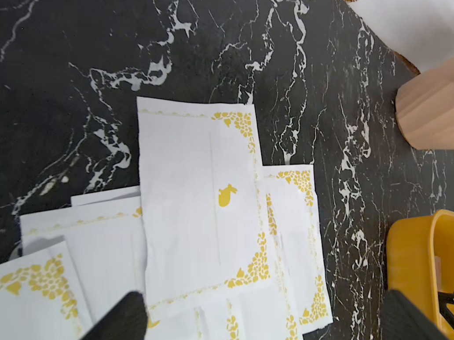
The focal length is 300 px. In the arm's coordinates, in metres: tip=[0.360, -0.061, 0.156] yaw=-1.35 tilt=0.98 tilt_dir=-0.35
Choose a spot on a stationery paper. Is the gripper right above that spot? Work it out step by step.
Stationery paper: at (199, 145)
Spot straight below the gripper: (136, 273)
Gap right in the image ≈ 0.034 m
Gap up in the image ≈ 0.088 m
Image right, in the arm's axes = (cos(yaw), sin(yaw)) = (cos(-1.35), sin(-1.35)) = (0.219, -0.976)
Image up, in the arm's axes = (-sin(yaw), cos(yaw)) = (0.976, 0.219)
Move = gap right × image right + gap up × image up = 0.034 × (0.219, -0.976) + 0.088 × (0.976, 0.219) = (0.093, -0.014) m
New position = tip + move = (0.360, -0.061) + (0.093, -0.014) = (0.453, -0.075) m
Length of the move = √(0.093² + (-0.014)²) = 0.094 m
Lined up (within 0.02 m)? 0.094 ≥ 0.02, so no
